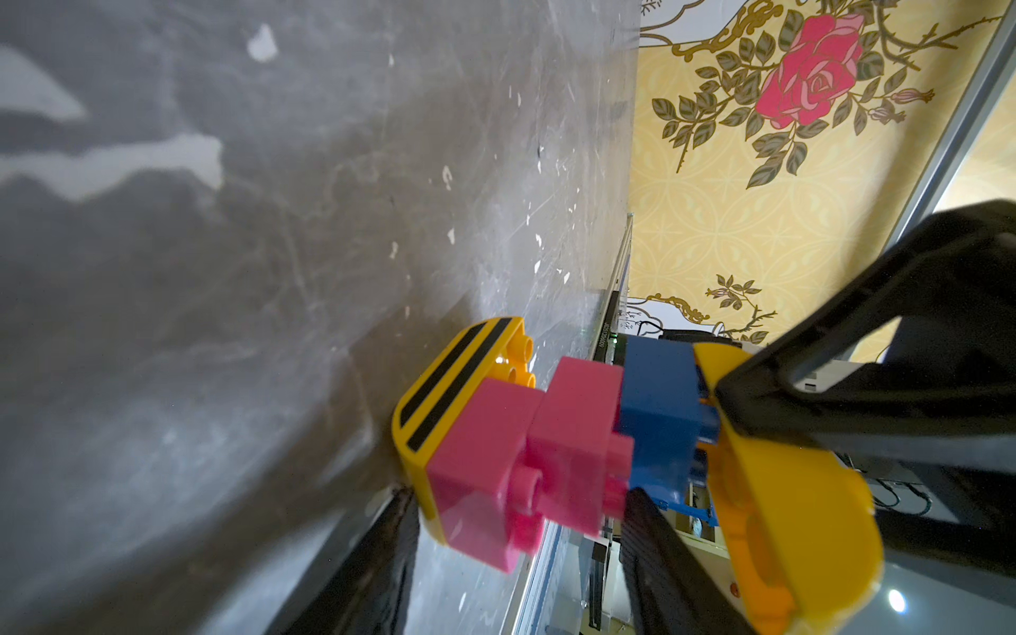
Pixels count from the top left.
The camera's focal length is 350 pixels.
Side to side, the width of the pink brick located at 479,468 is about 2.6 cm.
The black-striped yellow brick located at 440,397 sits 9.7 cm from the camera.
The distance from the camera to the pink brick located at 479,468 is 8.0 cm.
The depth at the blue brick located at 656,406 is 9.1 cm.
